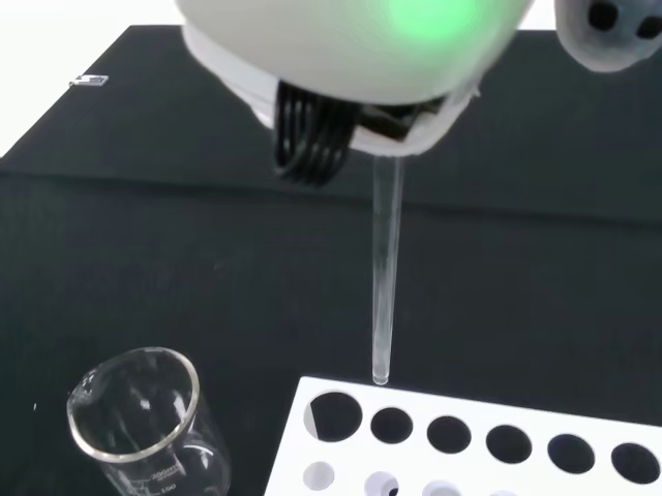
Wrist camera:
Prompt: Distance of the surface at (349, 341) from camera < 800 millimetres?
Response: yes

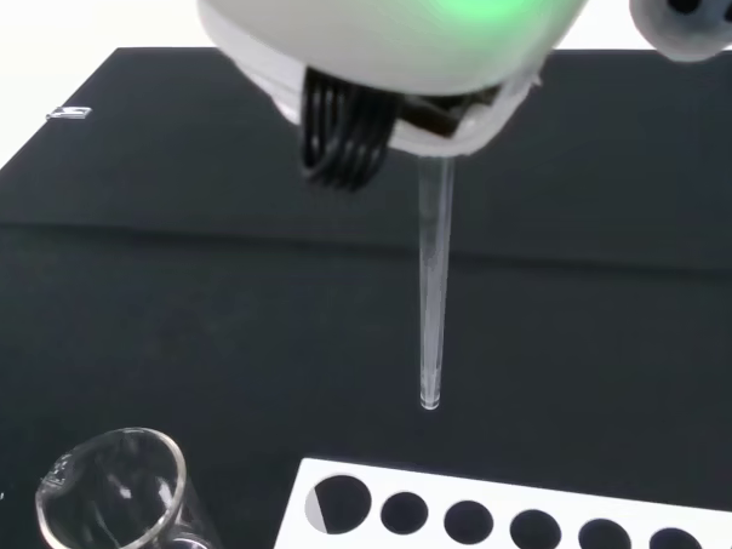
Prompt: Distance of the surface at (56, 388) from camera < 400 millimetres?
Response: no

